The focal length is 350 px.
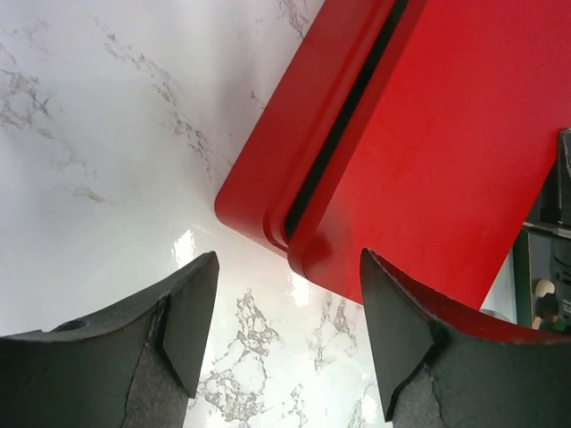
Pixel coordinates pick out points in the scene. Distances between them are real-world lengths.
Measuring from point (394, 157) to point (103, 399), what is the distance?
0.15 m

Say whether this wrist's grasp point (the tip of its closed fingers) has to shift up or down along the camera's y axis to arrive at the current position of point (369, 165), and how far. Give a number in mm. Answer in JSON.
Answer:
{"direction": "up", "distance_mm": 42}

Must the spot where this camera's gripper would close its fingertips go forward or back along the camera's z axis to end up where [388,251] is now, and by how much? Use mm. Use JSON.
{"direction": "forward", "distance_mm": 35}

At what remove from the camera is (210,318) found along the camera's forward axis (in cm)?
13.3

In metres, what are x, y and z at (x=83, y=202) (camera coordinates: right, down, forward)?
(-0.097, -0.006, 0.162)

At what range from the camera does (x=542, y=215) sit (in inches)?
12.15

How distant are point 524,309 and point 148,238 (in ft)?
1.70

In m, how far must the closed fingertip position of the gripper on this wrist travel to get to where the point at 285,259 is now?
0.09

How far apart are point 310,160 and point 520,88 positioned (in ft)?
0.55

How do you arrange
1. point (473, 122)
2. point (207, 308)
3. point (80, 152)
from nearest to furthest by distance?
point (207, 308) → point (80, 152) → point (473, 122)

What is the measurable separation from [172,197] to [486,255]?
21.5 cm

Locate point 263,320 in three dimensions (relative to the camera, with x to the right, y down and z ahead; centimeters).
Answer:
(-1.8, 7.1, 23.5)

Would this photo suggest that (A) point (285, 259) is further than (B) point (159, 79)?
Yes

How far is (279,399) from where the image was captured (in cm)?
25.5

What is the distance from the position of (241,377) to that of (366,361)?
0.13m

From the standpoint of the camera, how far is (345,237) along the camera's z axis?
0.550ft

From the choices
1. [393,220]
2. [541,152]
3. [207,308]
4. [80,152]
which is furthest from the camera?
[541,152]

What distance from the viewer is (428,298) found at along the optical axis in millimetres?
93

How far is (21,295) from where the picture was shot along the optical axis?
154 millimetres

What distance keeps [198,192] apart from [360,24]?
122 millimetres

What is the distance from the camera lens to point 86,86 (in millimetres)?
156

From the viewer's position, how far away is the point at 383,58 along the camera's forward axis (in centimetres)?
16.7

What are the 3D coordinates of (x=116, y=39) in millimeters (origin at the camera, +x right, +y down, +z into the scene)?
(-81, -81, 160)

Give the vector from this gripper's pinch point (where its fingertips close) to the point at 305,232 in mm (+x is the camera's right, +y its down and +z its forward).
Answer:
(8, -11, 8)

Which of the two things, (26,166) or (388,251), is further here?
(388,251)

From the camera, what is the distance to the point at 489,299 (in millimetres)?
440

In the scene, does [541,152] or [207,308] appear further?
[541,152]
